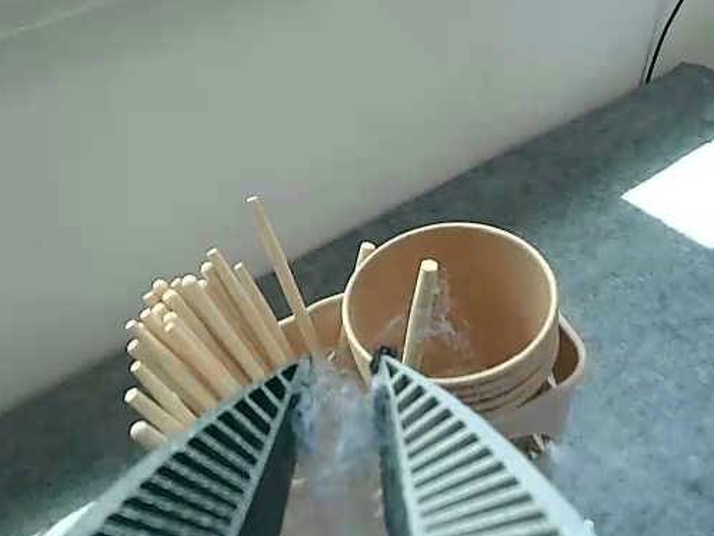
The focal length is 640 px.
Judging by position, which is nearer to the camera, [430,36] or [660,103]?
[430,36]

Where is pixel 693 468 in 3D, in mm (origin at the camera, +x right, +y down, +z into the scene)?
(185, 110, 363)

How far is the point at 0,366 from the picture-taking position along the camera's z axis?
43.4cm

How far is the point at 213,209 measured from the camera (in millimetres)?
463

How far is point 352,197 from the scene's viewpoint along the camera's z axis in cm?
53.4

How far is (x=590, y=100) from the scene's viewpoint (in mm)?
641

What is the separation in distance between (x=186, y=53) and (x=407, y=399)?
1.078ft

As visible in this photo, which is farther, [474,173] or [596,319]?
[474,173]

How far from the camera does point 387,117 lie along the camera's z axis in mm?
508

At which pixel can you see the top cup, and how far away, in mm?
[456, 286], 267 mm

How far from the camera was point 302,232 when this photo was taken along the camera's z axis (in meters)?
0.524

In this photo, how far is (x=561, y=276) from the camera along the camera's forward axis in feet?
1.578

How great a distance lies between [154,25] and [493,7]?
0.268 meters

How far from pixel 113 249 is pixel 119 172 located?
5.8cm

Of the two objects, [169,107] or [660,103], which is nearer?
[169,107]

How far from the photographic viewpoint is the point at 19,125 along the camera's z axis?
13.99 inches

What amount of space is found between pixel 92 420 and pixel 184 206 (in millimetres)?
161

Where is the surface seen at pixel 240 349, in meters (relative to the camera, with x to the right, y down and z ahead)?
(-0.045, 0.031, 0.247)
